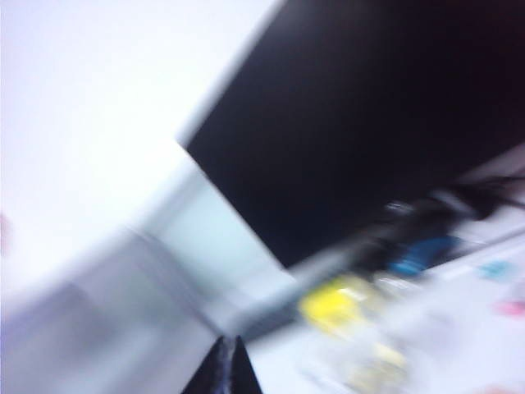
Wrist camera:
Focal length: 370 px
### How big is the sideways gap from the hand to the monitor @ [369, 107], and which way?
Relative to the jaws, the side-to-side position of the monitor @ [369, 107] is 133 millimeters right.

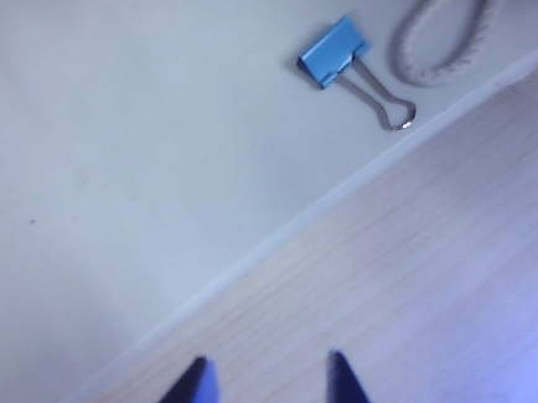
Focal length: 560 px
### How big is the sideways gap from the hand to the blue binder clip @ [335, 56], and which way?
Relative to the jaws, the side-to-side position of the blue binder clip @ [335, 56] is 11 millimeters right.

